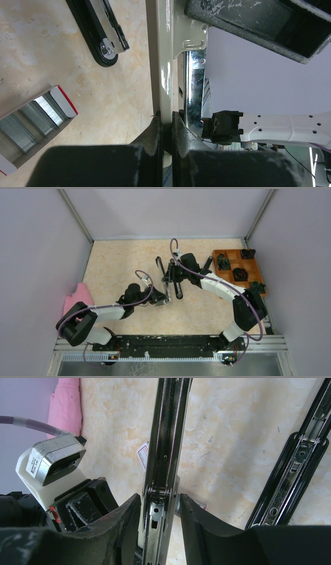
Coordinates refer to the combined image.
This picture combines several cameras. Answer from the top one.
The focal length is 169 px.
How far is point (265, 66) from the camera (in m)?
0.654
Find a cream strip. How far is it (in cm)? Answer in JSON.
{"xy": [164, 70], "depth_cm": 10.2}
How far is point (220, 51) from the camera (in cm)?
69.3
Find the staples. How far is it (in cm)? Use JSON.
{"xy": [17, 130], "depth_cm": 14.0}
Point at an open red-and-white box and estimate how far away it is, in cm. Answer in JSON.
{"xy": [64, 101], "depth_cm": 17.3}
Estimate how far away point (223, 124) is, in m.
0.437
